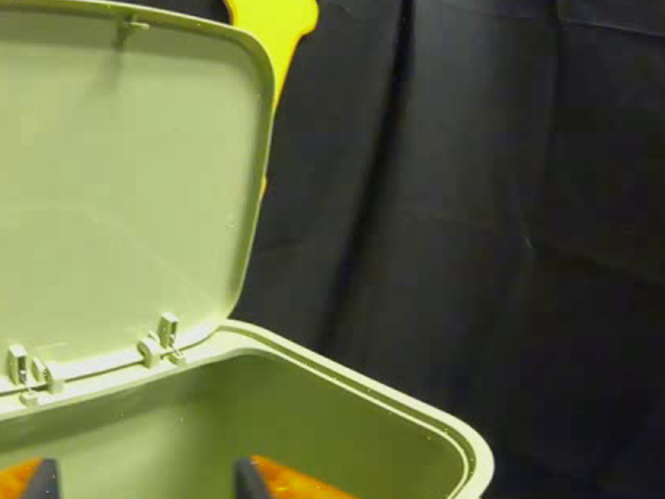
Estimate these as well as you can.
- Depth of pixel (27, 197) from the viewer? Use centimetres.
= 17.4
- Which is more close to camera, pixel (251, 483) or pixel (398, 95)?
= pixel (251, 483)
- How far off is pixel (254, 98) from whoever took this picture? Use centimetres.
= 27.1
- Pixel (242, 95) — depth? Use centimetres.
= 26.3
- I need the actual distance from pixel (398, 95) to pixel (242, 95), not the on-screen one. Use centimetres.
= 64.8
- What distance separates pixel (254, 98) from pixel (27, 197)? Use centimetres.
= 14.4
- how far pixel (213, 197) from pixel (266, 408)
Use centimetres.
= 13.8
- Has pixel (213, 197) got more than 60 cm of space between it and the camera? Write 1 for yes and 0 for no.
= 0
